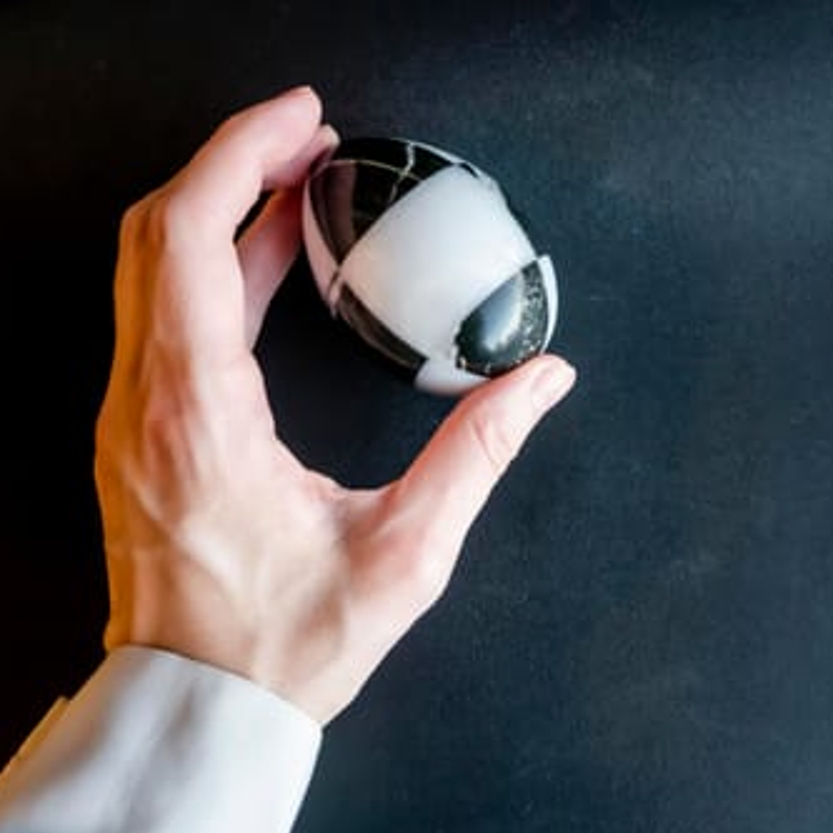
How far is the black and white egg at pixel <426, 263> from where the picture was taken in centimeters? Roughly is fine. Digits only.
46

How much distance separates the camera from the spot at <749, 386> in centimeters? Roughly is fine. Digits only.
52

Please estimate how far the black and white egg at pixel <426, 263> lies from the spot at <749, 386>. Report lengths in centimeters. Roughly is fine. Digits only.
11

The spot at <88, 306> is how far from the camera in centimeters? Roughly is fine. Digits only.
52

